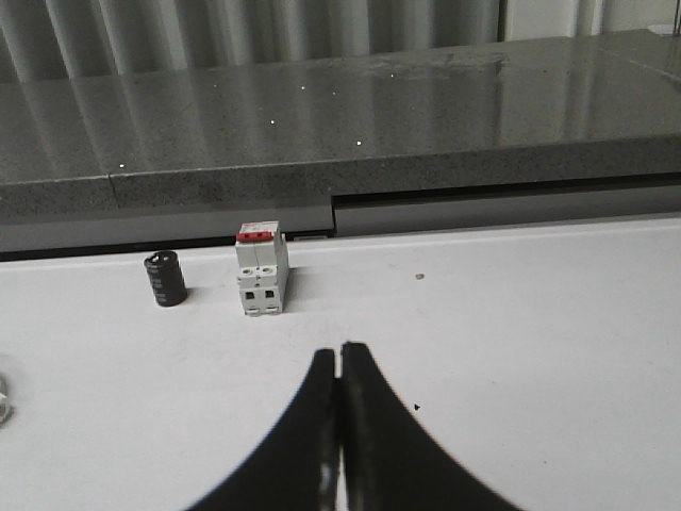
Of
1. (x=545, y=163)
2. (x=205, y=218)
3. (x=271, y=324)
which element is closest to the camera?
(x=271, y=324)

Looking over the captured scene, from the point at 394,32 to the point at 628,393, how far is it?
2.962 ft

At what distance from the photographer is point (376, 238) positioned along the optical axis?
586 mm

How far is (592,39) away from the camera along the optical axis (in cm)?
101.0

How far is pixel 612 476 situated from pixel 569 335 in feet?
0.426

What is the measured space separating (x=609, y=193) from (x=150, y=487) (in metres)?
0.517

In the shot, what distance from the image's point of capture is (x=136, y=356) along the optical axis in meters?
0.442

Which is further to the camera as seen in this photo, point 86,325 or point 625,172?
point 625,172

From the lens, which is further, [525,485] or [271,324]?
[271,324]

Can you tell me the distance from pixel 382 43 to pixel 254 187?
25.99 inches

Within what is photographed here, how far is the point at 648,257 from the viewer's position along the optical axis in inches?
20.06

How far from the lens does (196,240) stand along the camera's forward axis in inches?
23.41

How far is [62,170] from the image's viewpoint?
57.1cm

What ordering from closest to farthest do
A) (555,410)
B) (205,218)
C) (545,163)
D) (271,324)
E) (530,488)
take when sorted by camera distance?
(530,488) → (555,410) → (271,324) → (545,163) → (205,218)

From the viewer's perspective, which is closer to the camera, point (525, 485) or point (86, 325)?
point (525, 485)

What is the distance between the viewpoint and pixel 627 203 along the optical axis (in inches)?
22.68

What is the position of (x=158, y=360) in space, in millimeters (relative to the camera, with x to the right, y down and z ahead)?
(-148, 97, 436)

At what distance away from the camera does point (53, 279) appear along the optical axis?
1.860 ft

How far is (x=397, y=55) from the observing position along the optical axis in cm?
103.4

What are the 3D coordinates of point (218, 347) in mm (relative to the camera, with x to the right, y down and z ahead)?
(-100, 88, 444)

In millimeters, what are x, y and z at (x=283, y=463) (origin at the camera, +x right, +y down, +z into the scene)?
(-7, 30, 71)

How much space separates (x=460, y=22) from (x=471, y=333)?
821 millimetres

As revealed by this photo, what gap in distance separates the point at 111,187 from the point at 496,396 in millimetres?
424
